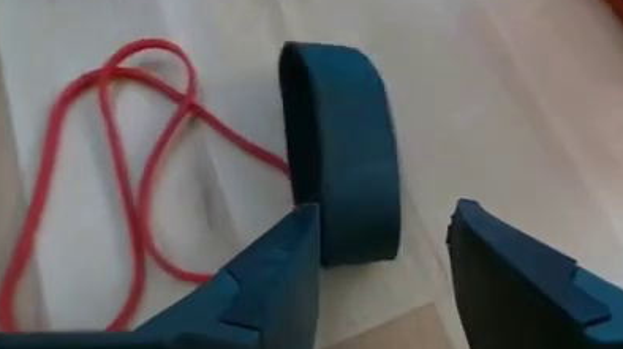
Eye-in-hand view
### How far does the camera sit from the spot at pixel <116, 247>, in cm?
Its depth is about 12.4 cm.

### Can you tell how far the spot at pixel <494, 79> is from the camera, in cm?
Estimated at 14.3 cm.

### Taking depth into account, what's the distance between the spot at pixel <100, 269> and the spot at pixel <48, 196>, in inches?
Straight line: 0.9 in.

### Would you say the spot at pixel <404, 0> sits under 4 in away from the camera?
No.

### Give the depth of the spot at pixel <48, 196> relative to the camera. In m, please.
I'd estimate 0.127 m.

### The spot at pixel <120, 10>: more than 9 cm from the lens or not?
Yes.

